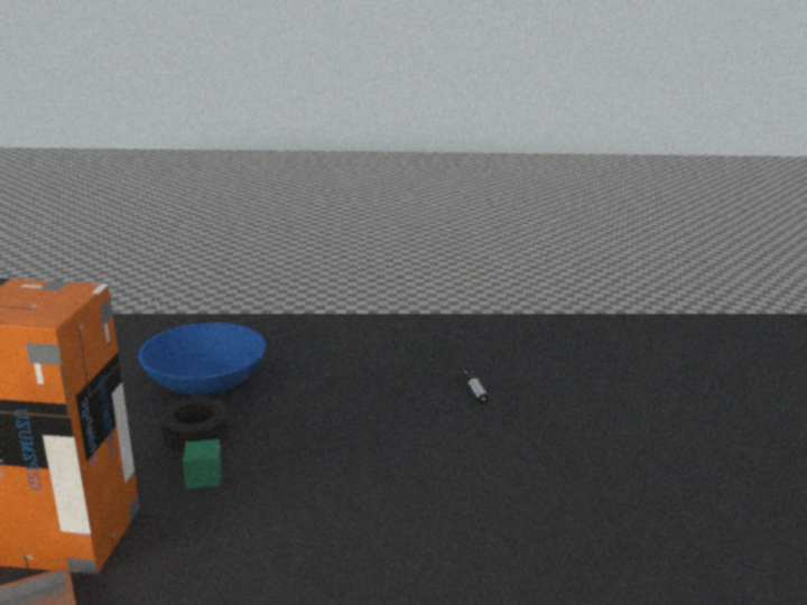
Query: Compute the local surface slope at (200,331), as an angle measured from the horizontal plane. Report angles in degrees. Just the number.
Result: 64
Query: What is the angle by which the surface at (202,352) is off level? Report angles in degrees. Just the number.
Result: 42
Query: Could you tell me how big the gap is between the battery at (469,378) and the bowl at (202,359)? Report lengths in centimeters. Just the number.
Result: 17.9
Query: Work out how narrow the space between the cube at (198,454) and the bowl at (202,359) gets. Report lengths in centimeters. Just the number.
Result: 7.9
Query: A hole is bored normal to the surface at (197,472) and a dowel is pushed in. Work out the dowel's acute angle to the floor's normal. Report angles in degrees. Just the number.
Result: 90
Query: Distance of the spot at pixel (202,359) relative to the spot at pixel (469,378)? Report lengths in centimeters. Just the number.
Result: 24.7
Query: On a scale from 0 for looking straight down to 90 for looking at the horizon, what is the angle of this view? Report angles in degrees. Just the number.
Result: 67
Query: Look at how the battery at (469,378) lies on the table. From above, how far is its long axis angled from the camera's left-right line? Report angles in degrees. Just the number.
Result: 78
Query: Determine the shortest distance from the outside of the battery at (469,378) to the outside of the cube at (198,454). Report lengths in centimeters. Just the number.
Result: 22.1
